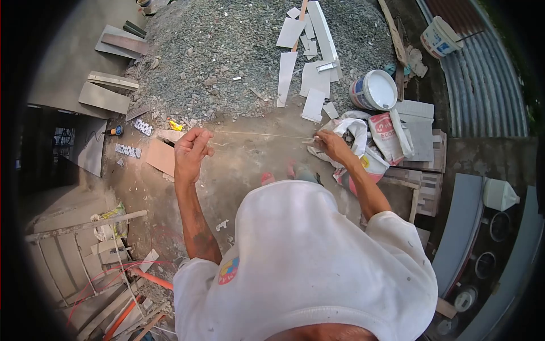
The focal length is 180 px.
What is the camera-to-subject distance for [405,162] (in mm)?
1217

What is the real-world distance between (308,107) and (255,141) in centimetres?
53.5

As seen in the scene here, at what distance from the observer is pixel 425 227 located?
1025 millimetres

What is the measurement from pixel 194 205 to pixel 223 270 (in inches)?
6.47

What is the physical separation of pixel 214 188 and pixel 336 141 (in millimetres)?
1170

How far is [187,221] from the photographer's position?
1.062 feet

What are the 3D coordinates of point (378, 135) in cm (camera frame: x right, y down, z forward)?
(74.9, -29.6, 121.5)

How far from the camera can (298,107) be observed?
55.57 inches

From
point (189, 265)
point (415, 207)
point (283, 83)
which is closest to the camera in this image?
point (189, 265)

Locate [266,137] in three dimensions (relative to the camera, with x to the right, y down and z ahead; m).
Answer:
(-0.133, -0.290, 1.389)

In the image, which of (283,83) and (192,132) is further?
(283,83)

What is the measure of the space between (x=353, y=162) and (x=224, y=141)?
116.5cm

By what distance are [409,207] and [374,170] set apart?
44.8 cm

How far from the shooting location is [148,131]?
1.195 m

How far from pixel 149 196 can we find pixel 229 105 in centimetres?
113.5

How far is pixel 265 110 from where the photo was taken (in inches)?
53.98

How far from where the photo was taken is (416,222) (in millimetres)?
1057

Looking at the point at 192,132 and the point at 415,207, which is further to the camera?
the point at 415,207

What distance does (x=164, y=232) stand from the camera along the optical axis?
133.4cm

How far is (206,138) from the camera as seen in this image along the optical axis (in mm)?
313

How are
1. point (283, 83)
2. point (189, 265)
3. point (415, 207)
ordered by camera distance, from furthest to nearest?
point (283, 83) → point (415, 207) → point (189, 265)

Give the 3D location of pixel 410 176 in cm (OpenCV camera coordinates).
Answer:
(103.6, 2.9, 115.2)
